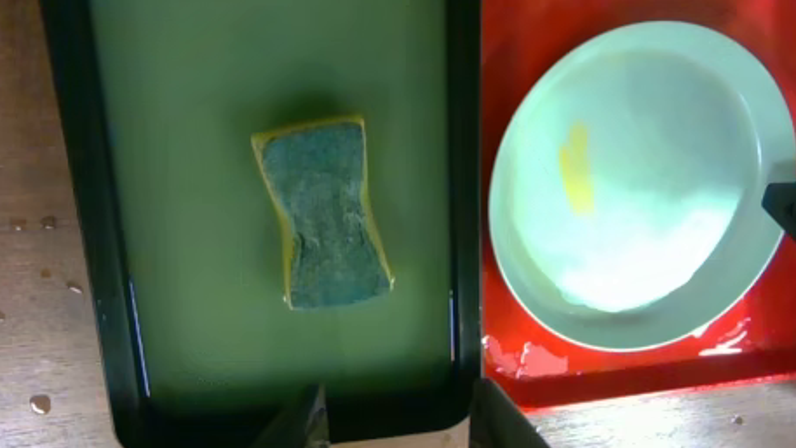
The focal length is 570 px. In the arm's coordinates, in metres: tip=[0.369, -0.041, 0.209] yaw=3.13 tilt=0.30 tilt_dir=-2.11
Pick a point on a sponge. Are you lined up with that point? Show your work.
Sponge: pixel (310, 156)
Spot straight below the gripper: (345, 203)
Offset right in the picture ≈ -0.016 m
Offset up in the picture ≈ 0.024 m
Picture right, in the arm's axes = (cos(yaw), sin(yaw)) = (cos(3.13), sin(3.13)) = (-1.000, 0.012)
Picture up, in the arm's axes = (-sin(yaw), cos(yaw)) = (-0.012, -1.000)
Move = offset right × picture right + offset up × picture up = -0.016 × (-1.000, 0.012) + 0.024 × (-0.012, -1.000) = (0.016, -0.024) m
Target = tip + move = (0.369, -0.041) + (0.016, -0.024) = (0.385, -0.065) m
Length of the move = √(0.016² + (-0.024)²) = 0.029 m
Lined up (within 0.02 m)? 0.029 ≥ 0.02, so no
